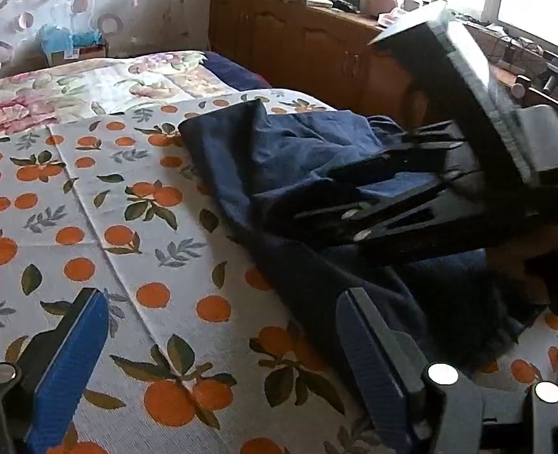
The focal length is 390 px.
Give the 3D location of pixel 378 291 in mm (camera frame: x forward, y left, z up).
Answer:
(219, -57, -36)

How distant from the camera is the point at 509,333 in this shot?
23.7 centimetres

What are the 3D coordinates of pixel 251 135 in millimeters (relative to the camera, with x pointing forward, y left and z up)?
(344, 23, 81)

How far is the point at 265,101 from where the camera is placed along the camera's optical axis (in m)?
0.488

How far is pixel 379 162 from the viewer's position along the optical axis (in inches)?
9.91

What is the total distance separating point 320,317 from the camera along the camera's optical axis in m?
0.214

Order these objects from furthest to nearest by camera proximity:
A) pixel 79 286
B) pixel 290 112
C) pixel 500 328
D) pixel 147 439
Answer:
pixel 290 112, pixel 500 328, pixel 79 286, pixel 147 439

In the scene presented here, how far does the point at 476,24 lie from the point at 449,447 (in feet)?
5.846

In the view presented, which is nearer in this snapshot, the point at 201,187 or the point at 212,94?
the point at 201,187

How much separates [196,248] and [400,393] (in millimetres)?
200

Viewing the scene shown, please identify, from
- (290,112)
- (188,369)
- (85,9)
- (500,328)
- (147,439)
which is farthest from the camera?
(85,9)

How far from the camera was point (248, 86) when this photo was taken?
125.0 cm

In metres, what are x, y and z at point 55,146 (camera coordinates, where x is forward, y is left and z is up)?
(0.325, 0.208, 0.074)

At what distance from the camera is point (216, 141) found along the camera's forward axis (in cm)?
34.5

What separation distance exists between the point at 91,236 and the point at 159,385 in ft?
0.395

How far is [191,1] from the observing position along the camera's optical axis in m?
1.912

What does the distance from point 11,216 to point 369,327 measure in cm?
26.1

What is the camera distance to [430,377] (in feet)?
0.251

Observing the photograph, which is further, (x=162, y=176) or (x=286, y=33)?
(x=286, y=33)

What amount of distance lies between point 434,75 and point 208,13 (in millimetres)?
2258

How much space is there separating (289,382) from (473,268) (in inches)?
5.71

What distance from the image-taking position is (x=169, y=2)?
72.30 inches

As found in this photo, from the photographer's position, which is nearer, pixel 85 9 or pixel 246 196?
pixel 246 196
